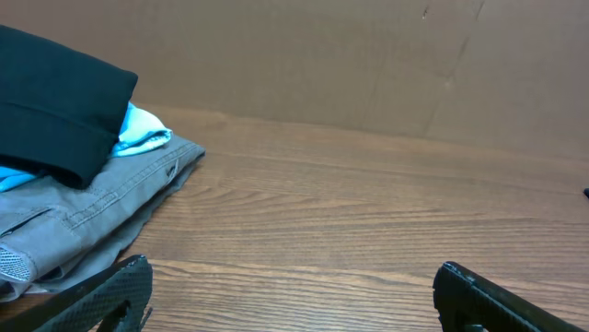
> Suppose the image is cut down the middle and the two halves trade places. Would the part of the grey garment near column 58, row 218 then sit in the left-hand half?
no
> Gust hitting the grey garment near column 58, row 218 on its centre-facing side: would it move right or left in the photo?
left
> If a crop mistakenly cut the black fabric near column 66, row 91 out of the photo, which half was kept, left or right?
right
